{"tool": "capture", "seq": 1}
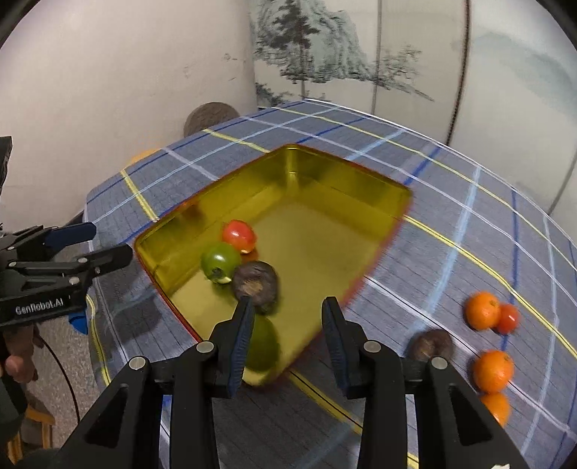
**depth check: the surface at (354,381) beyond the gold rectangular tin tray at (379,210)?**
no

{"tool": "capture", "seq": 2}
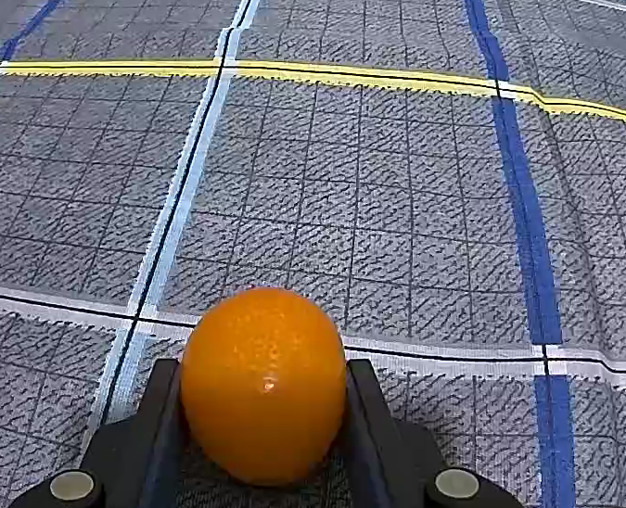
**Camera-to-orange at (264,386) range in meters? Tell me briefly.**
Roughly 0.098 meters.

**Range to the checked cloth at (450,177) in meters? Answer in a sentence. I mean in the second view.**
It's 0.176 meters away.

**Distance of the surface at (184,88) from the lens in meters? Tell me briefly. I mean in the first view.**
Estimated at 1.256 meters.

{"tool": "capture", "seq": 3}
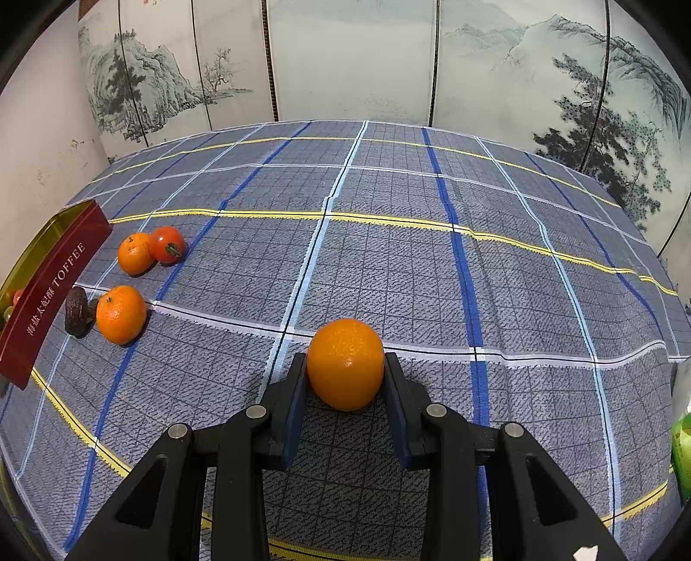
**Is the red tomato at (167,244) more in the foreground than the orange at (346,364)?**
no

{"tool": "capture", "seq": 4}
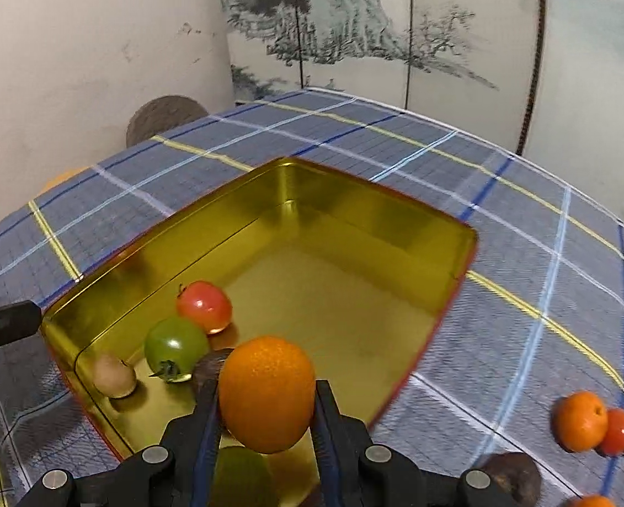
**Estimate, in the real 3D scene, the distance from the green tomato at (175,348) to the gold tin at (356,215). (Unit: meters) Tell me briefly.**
Roughly 0.176 meters.

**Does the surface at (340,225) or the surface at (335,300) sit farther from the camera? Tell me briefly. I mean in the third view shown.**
Looks like the surface at (340,225).

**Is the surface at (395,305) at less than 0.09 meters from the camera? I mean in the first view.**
no

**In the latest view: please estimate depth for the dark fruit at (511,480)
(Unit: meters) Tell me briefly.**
0.111 meters.

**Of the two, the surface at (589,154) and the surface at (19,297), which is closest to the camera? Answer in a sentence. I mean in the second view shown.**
It's the surface at (19,297).

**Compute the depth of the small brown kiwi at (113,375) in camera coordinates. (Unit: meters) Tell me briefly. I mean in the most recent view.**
Maybe 0.151 meters.

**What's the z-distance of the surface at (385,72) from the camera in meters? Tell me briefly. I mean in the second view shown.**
Roughly 0.209 meters from the viewpoint.

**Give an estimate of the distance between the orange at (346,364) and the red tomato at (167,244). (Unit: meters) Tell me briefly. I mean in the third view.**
Around 0.165 meters, point to point.

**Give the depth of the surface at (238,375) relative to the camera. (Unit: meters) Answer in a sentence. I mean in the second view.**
The camera is 0.099 meters from the surface at (238,375).

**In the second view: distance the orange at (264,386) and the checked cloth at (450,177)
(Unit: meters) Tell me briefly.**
Looks like 0.104 meters.

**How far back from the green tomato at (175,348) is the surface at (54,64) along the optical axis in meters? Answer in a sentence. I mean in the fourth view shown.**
The gap is 0.828 meters.

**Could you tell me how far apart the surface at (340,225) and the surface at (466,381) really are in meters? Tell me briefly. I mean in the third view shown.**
Just about 0.144 meters.

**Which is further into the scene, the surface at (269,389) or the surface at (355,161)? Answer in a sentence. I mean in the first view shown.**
It's the surface at (355,161).

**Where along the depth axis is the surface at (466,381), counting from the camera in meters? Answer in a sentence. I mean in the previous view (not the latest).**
It's roughly 0.120 meters from the lens.

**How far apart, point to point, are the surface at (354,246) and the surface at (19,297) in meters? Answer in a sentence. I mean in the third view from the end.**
It comes to 0.096 meters.

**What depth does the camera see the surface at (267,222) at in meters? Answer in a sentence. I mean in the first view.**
The surface at (267,222) sits about 0.262 meters away.

